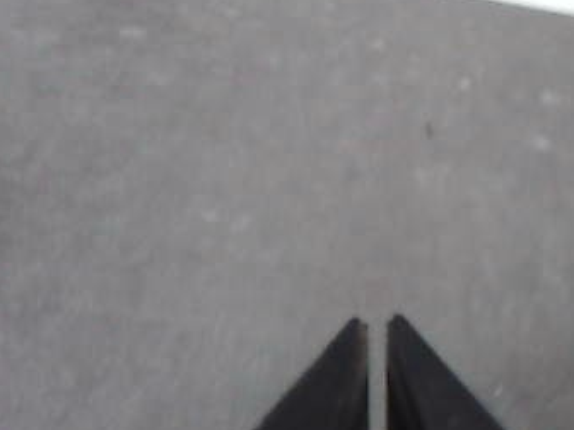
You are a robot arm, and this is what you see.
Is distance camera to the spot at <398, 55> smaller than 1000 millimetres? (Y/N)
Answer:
Y
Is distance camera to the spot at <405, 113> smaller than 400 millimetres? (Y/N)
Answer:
N
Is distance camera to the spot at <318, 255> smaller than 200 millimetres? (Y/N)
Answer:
N
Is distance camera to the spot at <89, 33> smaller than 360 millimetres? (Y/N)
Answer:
N
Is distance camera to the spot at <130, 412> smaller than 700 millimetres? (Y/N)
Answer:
Y
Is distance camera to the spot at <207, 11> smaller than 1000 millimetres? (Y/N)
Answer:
Y
